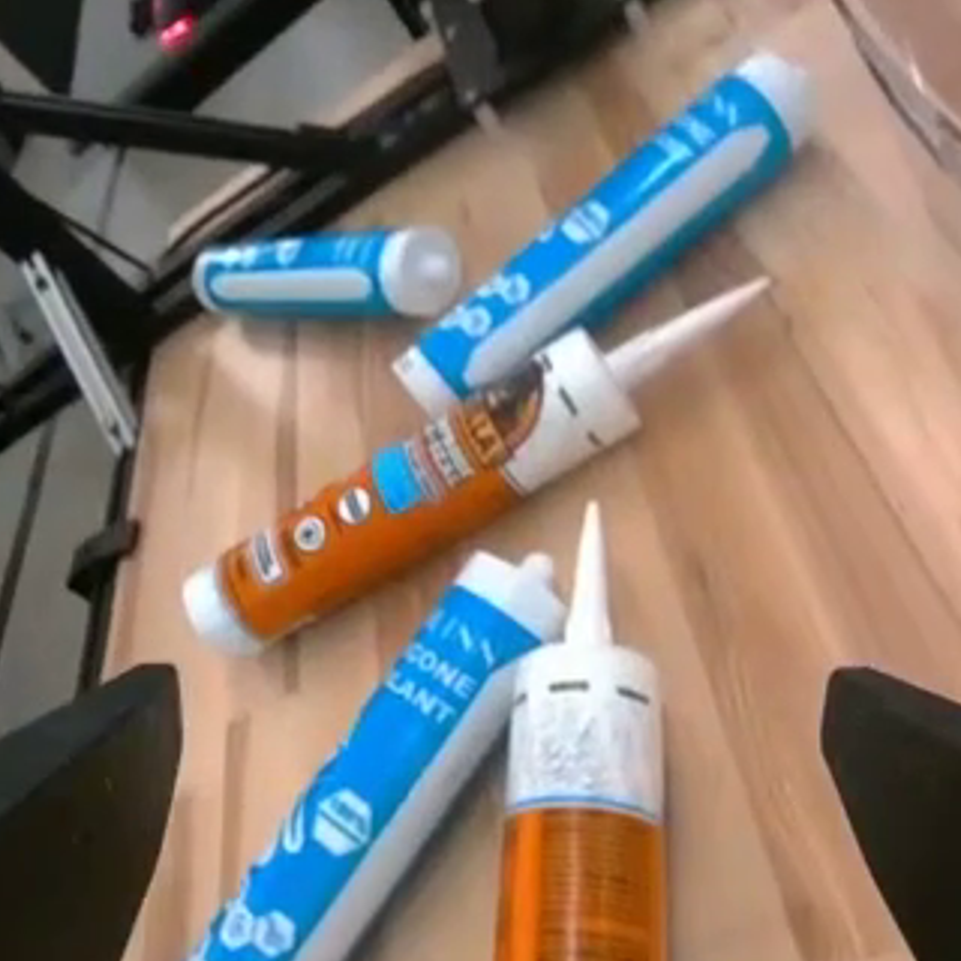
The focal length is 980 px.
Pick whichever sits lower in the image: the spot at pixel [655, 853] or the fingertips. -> the spot at pixel [655, 853]
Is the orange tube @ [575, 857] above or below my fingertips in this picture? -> below
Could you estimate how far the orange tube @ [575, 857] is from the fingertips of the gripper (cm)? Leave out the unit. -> 18.1
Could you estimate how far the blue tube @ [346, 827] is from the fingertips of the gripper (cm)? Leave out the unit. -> 23.6
